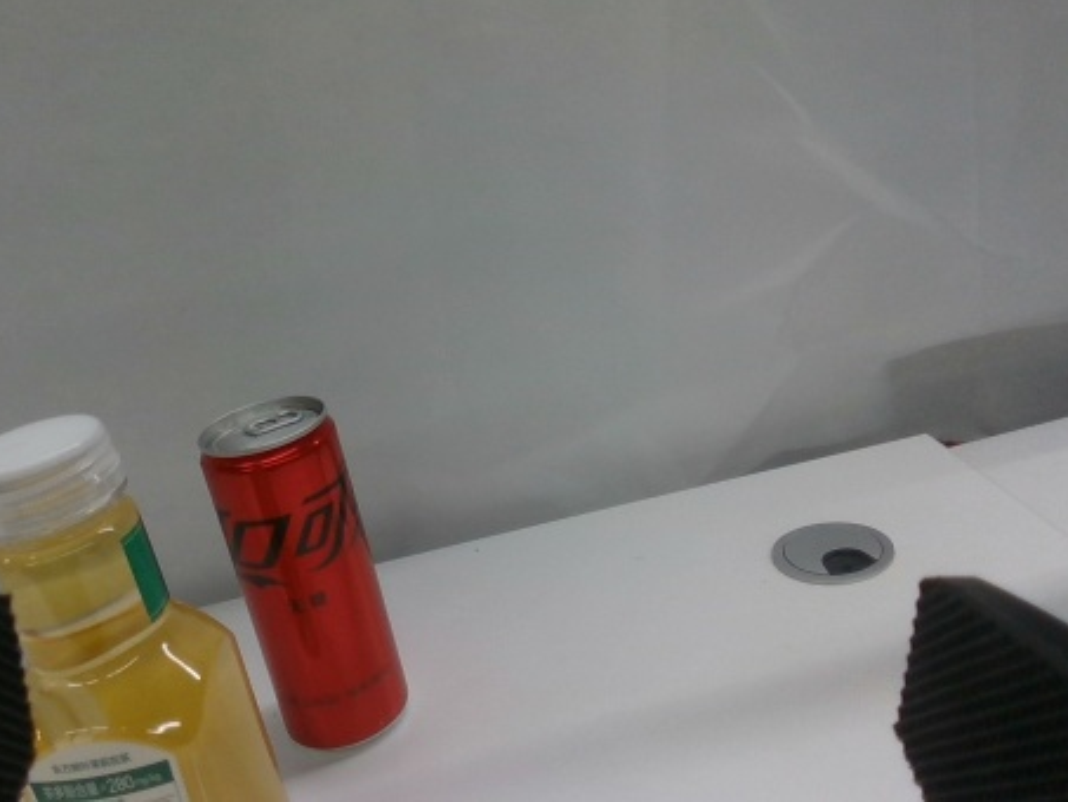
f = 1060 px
> How wide do my fingers need to spread to hold the slim red soda can at pixel <307, 572> (centimetres)?
5.6
> What's the end-to-end length of the slim red soda can at pixel <307, 572> (centimetres)?
15.3
